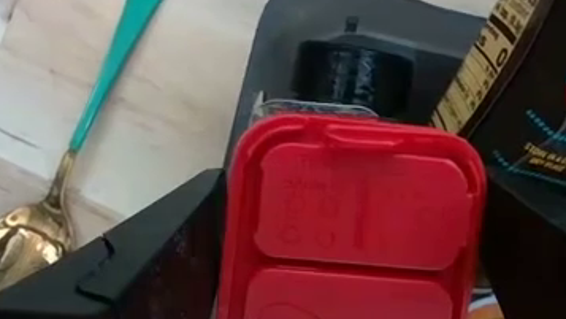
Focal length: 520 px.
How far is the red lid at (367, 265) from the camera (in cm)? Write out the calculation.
Actual span ≈ 4.3 cm
Endpoints: (224, 251), (473, 276)
Span in pixels = √((473 - 224)² + (276 - 251)²) = 250 px
Depth = focal length × actual span / span in pixels = 520 × 4.3 / 250 = 8.9 cm
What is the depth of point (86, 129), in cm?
22.7
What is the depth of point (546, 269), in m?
0.080
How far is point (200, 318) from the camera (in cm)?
8.8
